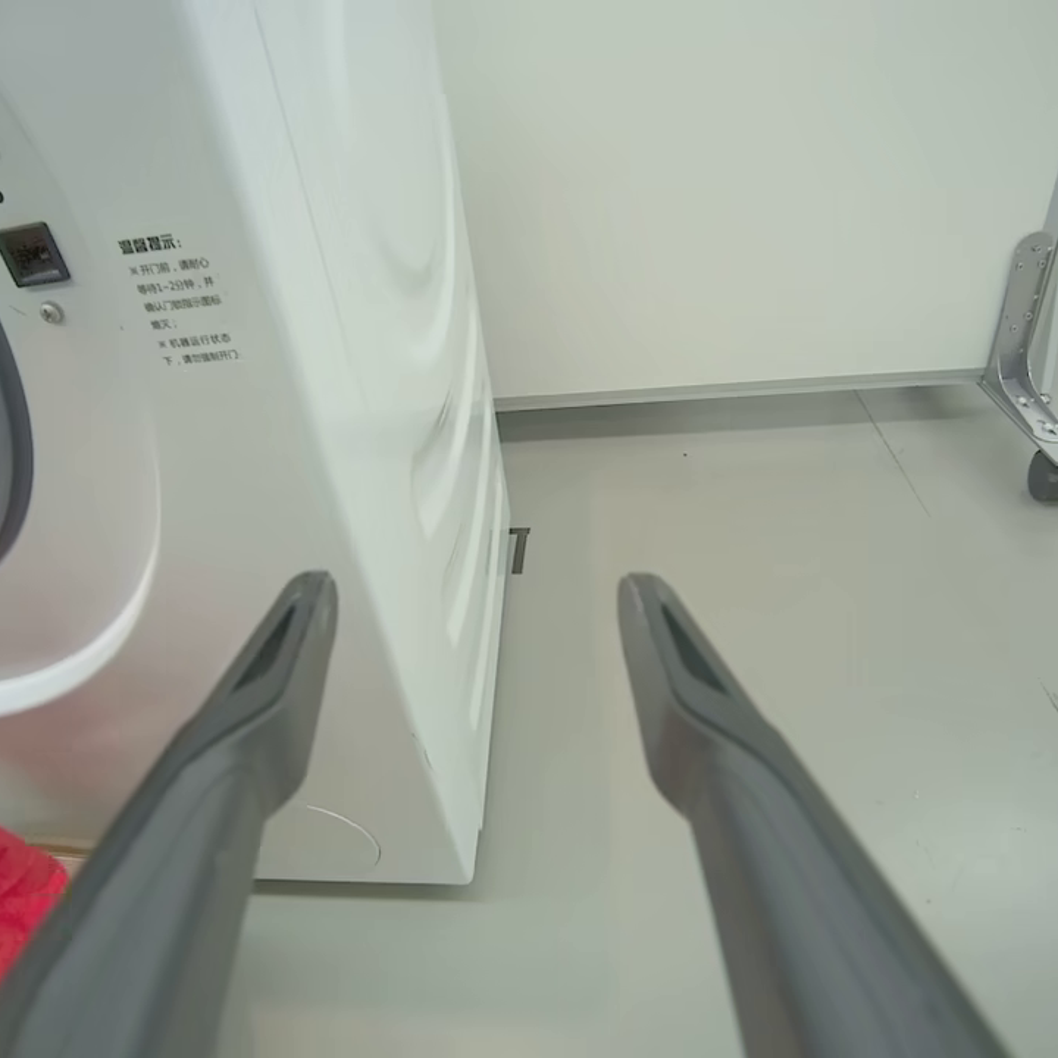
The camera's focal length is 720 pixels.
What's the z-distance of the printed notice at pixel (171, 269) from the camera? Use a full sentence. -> The camera is separated from the printed notice at pixel (171, 269) by 9.5 inches.
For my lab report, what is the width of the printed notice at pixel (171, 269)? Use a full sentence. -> The width of the printed notice at pixel (171, 269) is 1.2 inches.
